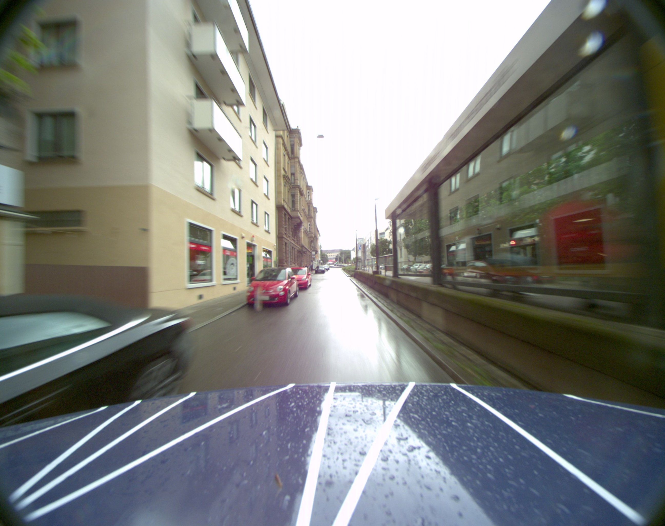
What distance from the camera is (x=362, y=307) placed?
8.96 m

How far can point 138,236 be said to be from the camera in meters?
6.94

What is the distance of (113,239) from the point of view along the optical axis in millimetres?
6949

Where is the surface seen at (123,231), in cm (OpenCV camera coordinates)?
(-625, -101, 694)

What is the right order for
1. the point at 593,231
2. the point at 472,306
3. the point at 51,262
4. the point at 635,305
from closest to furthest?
the point at 635,305 < the point at 593,231 < the point at 472,306 < the point at 51,262

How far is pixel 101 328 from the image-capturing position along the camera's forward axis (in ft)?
7.14

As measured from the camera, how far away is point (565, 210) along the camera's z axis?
7.34ft

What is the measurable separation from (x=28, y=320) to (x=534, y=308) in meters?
4.73

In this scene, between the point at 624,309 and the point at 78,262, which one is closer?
the point at 624,309

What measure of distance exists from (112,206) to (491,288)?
985 cm

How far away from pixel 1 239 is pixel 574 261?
798 centimetres

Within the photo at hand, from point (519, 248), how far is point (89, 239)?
34.5 ft

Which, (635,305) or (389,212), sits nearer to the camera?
(635,305)

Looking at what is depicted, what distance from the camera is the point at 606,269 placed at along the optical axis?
2096 millimetres

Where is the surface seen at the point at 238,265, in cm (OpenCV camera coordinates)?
(-548, -2, 1341)

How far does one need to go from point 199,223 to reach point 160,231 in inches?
90.7

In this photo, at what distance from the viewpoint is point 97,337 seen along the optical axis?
208 centimetres

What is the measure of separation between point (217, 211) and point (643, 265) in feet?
41.0

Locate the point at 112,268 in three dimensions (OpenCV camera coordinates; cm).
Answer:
(-658, 9, 693)

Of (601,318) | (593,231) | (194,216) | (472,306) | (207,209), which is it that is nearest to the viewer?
(601,318)

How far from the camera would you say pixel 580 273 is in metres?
2.20

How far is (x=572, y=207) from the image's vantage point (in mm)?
2273

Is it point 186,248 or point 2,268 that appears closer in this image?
point 2,268
